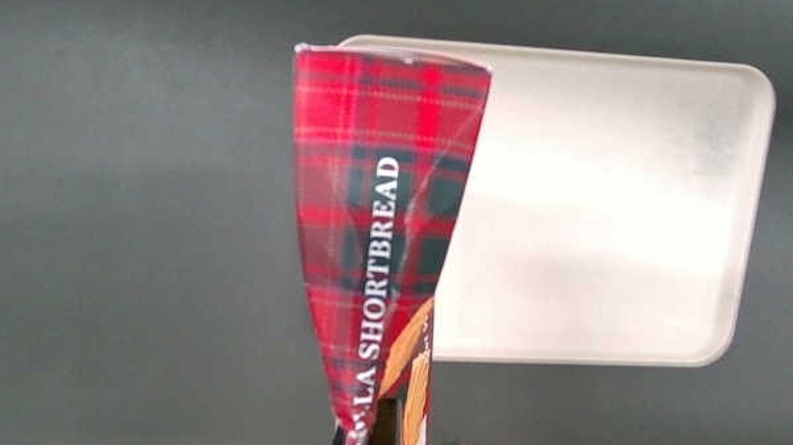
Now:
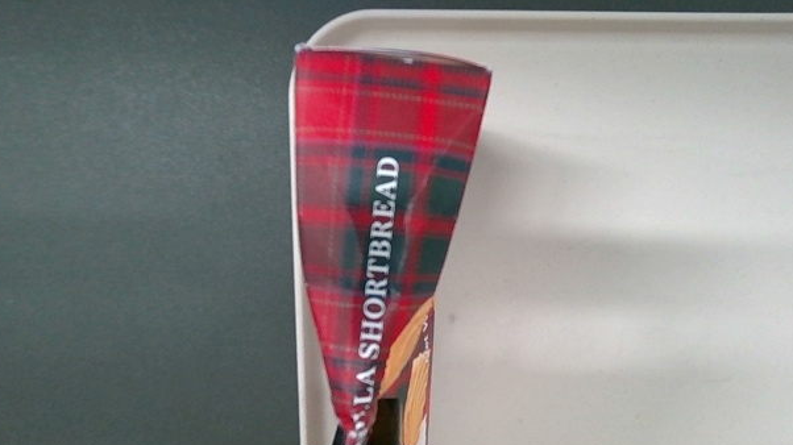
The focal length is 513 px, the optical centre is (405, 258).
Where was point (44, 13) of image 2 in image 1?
[188, 26]
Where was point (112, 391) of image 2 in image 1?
[210, 238]
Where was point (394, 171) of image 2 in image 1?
moved
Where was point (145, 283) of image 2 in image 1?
[233, 177]
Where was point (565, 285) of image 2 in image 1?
hidden
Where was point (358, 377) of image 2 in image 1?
moved
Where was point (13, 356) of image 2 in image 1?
[156, 215]
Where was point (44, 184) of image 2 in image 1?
[180, 118]
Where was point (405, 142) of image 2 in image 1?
moved
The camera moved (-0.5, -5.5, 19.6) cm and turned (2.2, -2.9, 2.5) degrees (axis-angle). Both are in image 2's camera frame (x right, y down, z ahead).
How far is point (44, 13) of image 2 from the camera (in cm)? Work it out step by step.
Same point in image 1: (188, 26)
Lens distortion: small
Corrected for the turn = (188, 26) rotated by (-2.2, 2.9, -2.5) degrees = (212, 62)
Parallax in x = 212 − 44 = 168 px
Pixels from centre = 212 − 405 = -193 px
Depth = (focal length × move right − pixels from centre × move ahead) ÷ parallax = (513 × (-0.5) − (-193) × 19.6) ÷ 168 = (-256.5 − (-3782.8)) ÷ 168 = 3526.3 ÷ 168 = 21.0 cm
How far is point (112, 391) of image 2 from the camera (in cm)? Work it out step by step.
Same point in image 1: (210, 238)
Lens distortion: small
Corrected for the turn = (210, 238) rotated by (-2.2, 2.9, -2.5) degrees = (239, 266)
Parallax in x = 239 − 112 = 127 px
Pixels from centre = 239 − 405 = -166 px
Depth = (focal length × move right − pixels from centre × move ahead) ÷ parallax = (513 × (-0.5) − (-166) × 19.6) ÷ 127 = (-256.5 − (-3253.6)) ÷ 127 = 2997.1 ÷ 127 = 23.6 cm
